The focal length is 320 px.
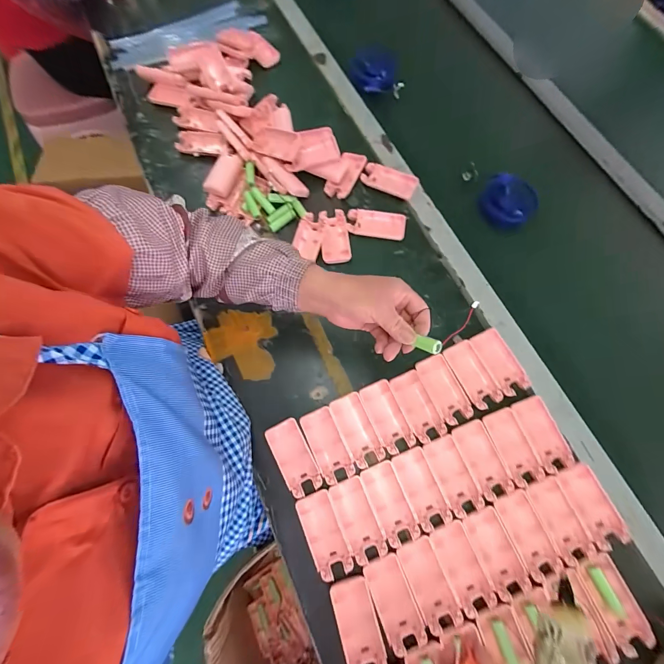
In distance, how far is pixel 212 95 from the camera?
59.4 centimetres

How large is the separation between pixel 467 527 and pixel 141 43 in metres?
1.075

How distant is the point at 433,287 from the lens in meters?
0.509

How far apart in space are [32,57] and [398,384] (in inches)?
52.37

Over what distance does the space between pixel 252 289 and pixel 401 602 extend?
1.332ft

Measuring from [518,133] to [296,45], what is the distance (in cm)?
55.7

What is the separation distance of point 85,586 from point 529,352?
53.5 cm

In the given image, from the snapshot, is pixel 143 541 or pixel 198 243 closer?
pixel 143 541

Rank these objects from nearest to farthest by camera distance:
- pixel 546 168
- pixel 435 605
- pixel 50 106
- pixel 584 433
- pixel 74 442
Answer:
pixel 74 442
pixel 435 605
pixel 584 433
pixel 546 168
pixel 50 106

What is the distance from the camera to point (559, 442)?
434mm

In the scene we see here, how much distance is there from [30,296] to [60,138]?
4.254ft

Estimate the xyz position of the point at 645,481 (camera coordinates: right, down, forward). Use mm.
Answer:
(456, 217, 464)

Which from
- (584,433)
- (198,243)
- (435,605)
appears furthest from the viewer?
(584,433)

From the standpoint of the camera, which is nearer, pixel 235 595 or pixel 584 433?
pixel 584 433

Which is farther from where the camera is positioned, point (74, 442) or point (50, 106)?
point (50, 106)

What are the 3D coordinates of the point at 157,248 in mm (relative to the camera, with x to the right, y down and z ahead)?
(-167, -80, 305)

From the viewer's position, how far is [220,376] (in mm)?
444

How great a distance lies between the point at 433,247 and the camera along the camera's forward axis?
1.749 ft

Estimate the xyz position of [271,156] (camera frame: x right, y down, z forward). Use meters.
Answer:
(-0.103, -0.302, 0.549)

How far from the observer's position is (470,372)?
18.17 inches

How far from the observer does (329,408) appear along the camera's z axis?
0.438 m

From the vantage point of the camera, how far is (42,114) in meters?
1.006

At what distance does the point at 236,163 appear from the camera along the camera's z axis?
0.560 m
